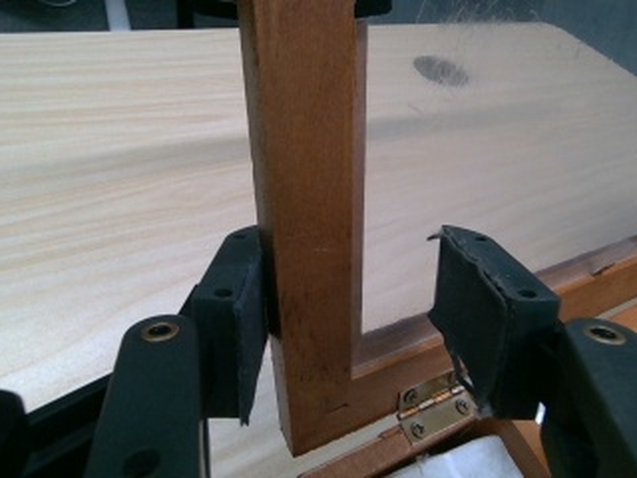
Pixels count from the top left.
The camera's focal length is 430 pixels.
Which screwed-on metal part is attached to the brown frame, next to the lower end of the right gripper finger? Hinge
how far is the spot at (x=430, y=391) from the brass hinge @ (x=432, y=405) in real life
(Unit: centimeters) 0.7
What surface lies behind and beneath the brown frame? It is a pale tabletop with a light wood-grain finish.
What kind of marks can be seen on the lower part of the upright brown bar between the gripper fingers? It has small dark scuffs and specks.
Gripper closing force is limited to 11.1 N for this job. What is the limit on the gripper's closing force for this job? 11.1 N
